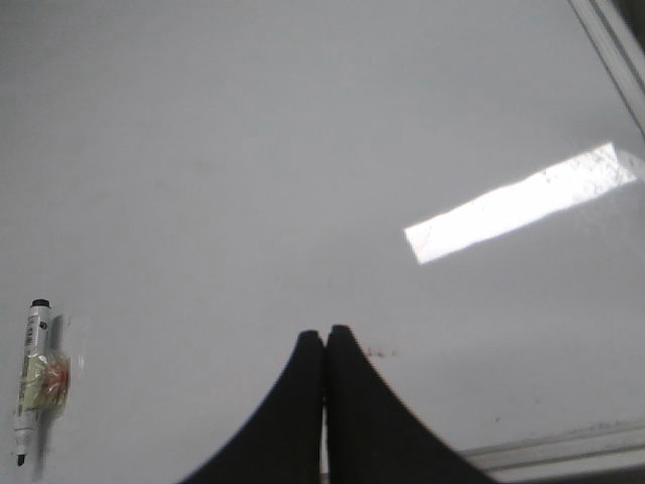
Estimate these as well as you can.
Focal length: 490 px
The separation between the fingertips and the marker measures 0.380m.
